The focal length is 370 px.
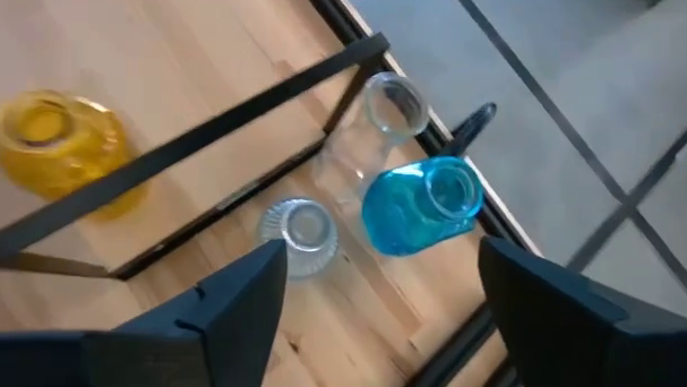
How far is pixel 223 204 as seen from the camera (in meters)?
0.299

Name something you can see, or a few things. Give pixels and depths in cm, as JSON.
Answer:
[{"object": "blue vase", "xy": [421, 207], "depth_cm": 26.7}]

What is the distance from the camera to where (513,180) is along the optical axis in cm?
153.0

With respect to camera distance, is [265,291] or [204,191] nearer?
[265,291]

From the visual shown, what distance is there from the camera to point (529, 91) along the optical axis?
170.5 cm

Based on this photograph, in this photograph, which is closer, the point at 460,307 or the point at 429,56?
the point at 460,307

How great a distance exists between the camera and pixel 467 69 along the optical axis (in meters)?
1.627

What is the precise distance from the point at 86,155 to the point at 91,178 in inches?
0.56

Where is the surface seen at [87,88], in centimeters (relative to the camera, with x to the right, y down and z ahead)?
(-19.7, -8.1, 28.3)

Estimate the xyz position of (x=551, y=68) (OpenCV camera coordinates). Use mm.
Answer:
(1040, -624, 1796)

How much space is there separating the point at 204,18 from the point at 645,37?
2708 millimetres

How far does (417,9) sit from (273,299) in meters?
1.804

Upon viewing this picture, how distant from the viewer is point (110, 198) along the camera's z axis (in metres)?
0.146

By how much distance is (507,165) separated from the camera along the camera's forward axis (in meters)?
1.542

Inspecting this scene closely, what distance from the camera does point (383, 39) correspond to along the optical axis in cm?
22.0

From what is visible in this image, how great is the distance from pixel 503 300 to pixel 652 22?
9.736 feet

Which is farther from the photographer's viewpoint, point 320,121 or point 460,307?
point 460,307

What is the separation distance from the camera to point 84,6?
0.301 meters
